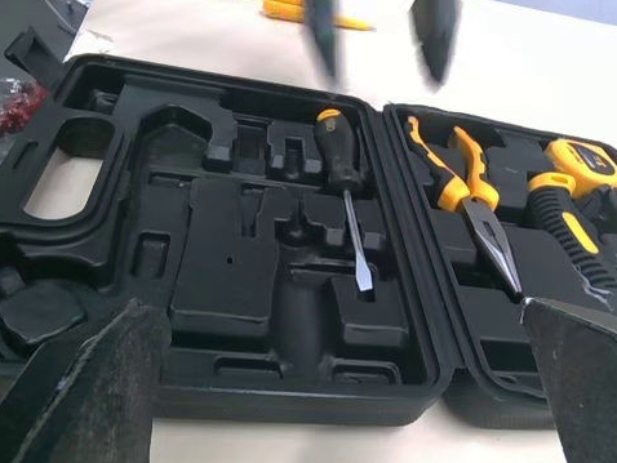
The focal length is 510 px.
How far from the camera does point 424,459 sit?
184mm

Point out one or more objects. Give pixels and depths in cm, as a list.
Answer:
- black-and-orange handle (338,150): 29.4 cm

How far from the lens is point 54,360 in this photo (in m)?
0.068

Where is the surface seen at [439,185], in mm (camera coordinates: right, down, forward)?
(74, -26, 287)

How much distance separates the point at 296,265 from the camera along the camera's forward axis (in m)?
0.233

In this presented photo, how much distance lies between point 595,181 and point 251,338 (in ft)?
0.842

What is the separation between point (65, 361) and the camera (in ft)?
0.221

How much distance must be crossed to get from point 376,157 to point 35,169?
17.4cm

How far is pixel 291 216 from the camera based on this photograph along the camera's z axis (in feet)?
0.825

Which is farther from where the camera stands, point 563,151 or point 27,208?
point 563,151

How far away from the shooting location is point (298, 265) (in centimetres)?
23.3

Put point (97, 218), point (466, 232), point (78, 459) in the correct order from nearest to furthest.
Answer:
point (78, 459) → point (97, 218) → point (466, 232)

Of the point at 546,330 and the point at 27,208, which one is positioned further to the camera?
the point at 27,208

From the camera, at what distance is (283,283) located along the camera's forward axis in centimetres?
22.4

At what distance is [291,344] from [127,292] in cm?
6.9

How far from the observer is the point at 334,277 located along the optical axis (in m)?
0.227

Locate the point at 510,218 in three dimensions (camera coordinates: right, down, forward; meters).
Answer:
(0.120, -0.008, 0.301)

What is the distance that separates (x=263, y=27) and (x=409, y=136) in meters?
0.226
